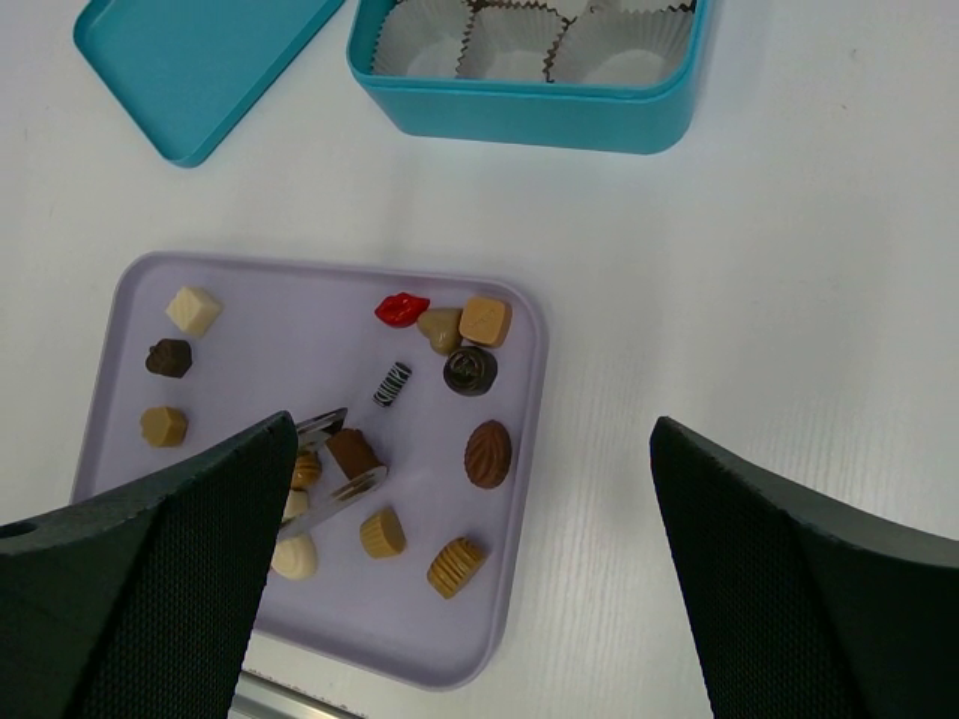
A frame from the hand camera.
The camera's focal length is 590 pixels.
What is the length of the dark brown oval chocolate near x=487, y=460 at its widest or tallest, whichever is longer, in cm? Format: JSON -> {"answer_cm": 3.5}
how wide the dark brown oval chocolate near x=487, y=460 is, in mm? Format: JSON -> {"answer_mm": 25}
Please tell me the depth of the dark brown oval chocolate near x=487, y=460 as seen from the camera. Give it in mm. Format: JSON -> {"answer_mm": 309}
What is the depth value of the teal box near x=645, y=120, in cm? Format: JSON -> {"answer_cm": 29.3}
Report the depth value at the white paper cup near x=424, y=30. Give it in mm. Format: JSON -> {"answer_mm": 362}
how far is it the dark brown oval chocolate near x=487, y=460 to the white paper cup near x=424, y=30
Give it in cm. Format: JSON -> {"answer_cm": 26.6}
